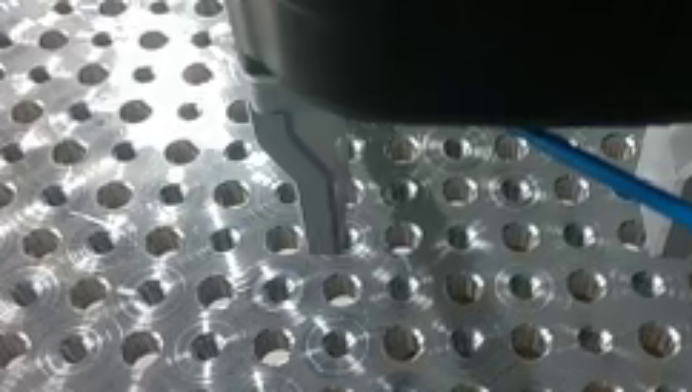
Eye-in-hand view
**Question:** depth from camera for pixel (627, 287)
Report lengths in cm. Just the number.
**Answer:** 19.6

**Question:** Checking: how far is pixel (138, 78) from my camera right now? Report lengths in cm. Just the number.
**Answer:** 24.9

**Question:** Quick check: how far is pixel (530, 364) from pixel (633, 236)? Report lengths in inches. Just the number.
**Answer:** 1.8

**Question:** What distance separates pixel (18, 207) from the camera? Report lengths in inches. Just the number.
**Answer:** 8.8

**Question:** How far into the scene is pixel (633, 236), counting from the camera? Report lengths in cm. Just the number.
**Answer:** 20.6

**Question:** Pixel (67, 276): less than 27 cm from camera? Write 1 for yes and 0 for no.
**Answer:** 1

